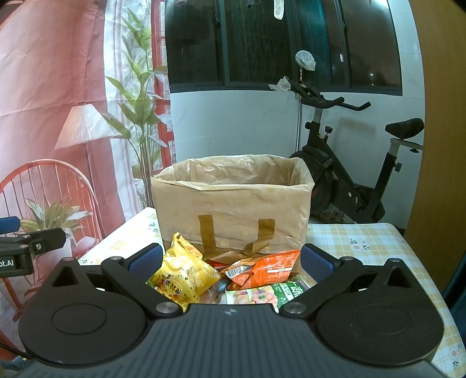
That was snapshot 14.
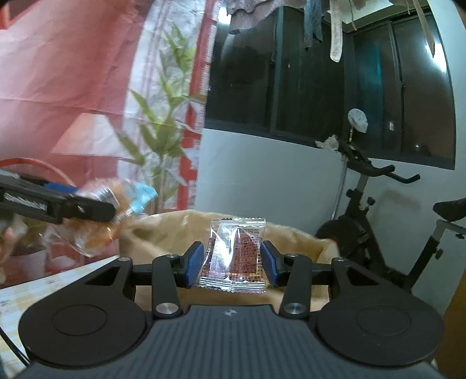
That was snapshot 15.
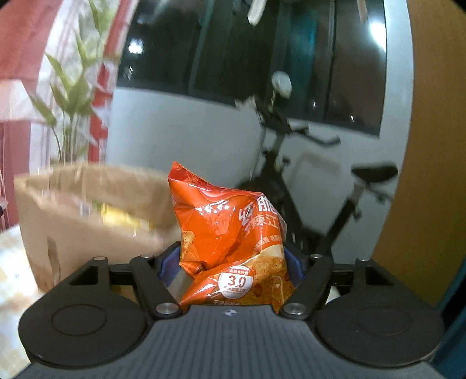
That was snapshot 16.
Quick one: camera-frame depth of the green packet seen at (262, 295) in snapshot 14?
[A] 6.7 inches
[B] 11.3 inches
B
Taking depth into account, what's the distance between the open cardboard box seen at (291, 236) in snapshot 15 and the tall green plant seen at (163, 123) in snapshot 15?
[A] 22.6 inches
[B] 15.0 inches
A
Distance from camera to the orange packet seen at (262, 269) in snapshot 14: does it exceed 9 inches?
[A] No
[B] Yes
B
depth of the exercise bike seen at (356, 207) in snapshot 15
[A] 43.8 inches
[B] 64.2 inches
A
